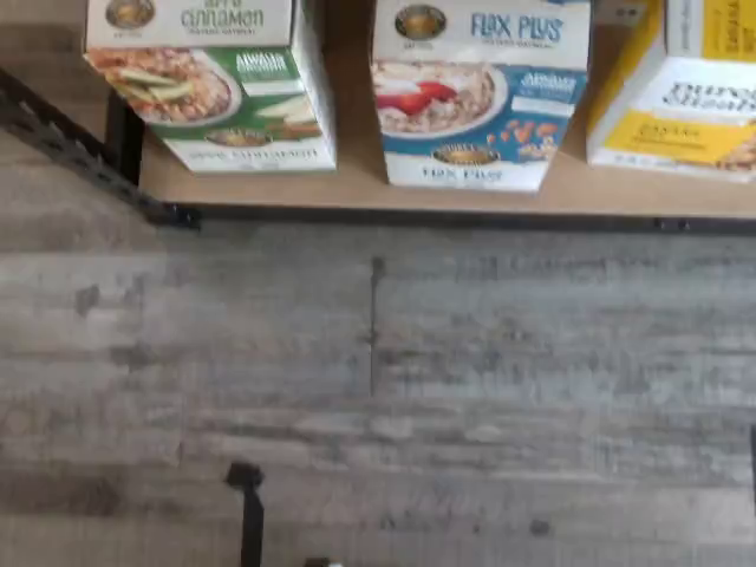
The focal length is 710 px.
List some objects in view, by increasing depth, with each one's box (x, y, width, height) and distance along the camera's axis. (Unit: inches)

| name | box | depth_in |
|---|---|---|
| blue oatmeal box | [371, 0, 221, 193] | 17.4 |
| yellow cereal box | [588, 0, 168, 183] | 17.7 |
| green oatmeal box | [85, 0, 252, 172] | 17.8 |

